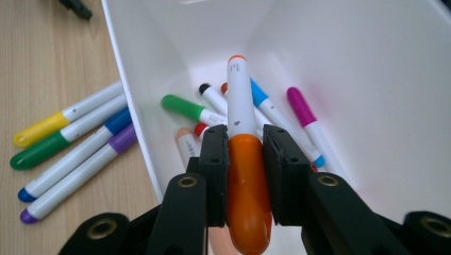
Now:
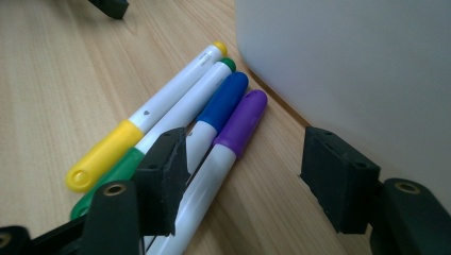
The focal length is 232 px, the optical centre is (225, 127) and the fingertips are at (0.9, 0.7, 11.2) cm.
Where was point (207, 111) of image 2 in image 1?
[111, 121]
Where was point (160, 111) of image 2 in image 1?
[83, 111]
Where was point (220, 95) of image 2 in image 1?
[123, 112]
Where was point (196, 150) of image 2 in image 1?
[94, 144]
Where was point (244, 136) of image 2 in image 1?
[125, 144]
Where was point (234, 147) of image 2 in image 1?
[117, 149]
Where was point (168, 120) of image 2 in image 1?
[86, 119]
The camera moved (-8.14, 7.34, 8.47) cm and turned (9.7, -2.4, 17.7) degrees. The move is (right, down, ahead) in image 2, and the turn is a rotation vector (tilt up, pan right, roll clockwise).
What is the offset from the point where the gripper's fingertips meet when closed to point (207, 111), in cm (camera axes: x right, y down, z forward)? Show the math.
Match in image 1: (111, 121)
Lens distortion: small
With the camera's turn undone = (111, 121) rotated by (-9.7, 2.4, -17.7) degrees = (130, 193)
Parallax in y = 193 − 111 = 82 px
Pixels from centre = 193 − 127 = 66 px
Depth = (focal length × move down − pixels from centre × move ahead) / parallax = (232 × 7.34 − 66 × 8.47) / 82 = (1702.88 − 559.02) / 82 = 1143.86 / 82 = 13.9 cm
Right of the camera = (x − centre x) × depth / focal length = (207 − 225) × 13.9 / 232 = -1.1 cm
Down from the camera = (y − centre y) × depth / focal length = (111 − 127) × 13.9 / 232 = -1.0 cm
From the fingertips = (right, down, depth) − fingertips = (-1.1, -1.0, 13.9) − (0.9, 0.7, 11.2) = (-2.0, -1.7, 2.7) cm
Would closing now pinch that exact spot? no
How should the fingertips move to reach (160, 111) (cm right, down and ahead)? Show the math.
Match in image 1: (83, 111)
Lens distortion: small
With the camera's turn undone = (83, 111) rotated by (-9.7, 2.4, -17.7) degrees = (101, 192)
Parallax in y = 192 − 111 = 81 px
Pixels from centre = 192 − 127 = 65 px
Depth = (focal length × move down − pixels from centre × move ahead) / parallax = (232 × 7.34 − 65 × 8.47) / 81 = (1702.88 − 550.55) / 81 = 1152.33 / 81 = 14.2 cm
Right of the camera = (x − centre x) × depth / focal length = (160 − 225) × 14.2 / 232 = -4.0 cm
Down from the camera = (y − centre y) × depth / focal length = (111 − 127) × 14.2 / 232 = -1.0 cm
From the fingertips = (right, down, depth) − fingertips = (-4.0, -1.0, 14.2) − (0.9, 0.7, 11.2) = (-4.9, -1.7, 3.0) cm
Would closing now pinch that exact spot? no
